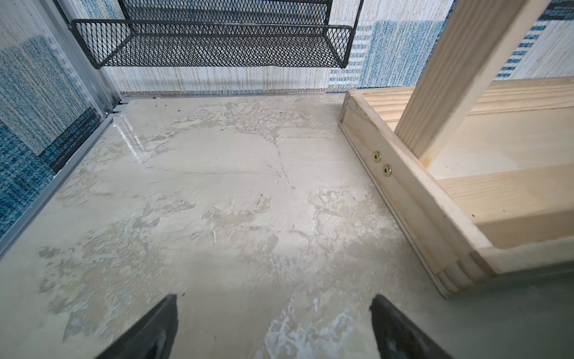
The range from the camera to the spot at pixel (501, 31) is 4.7 in.
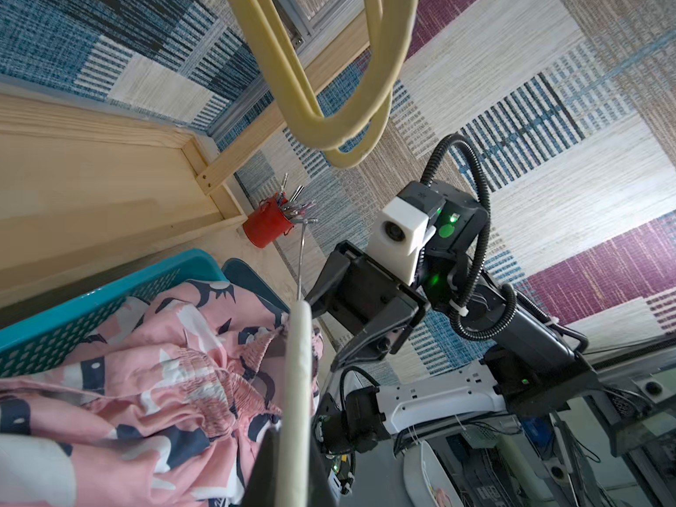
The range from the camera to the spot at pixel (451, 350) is 30.5 in.
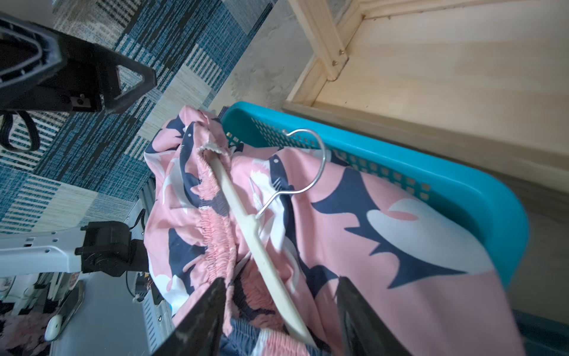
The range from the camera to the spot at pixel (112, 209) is 26.8 in.
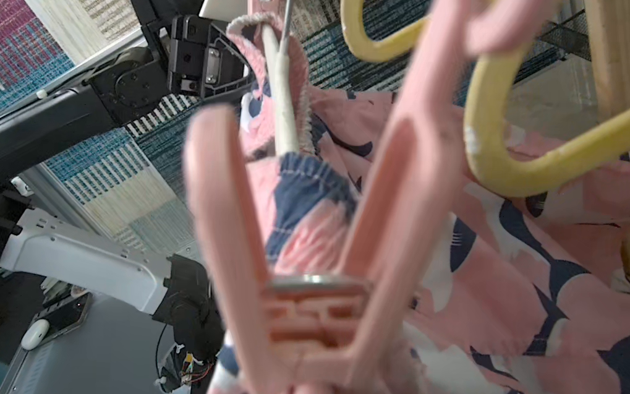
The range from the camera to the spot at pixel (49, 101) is 16.8 in.
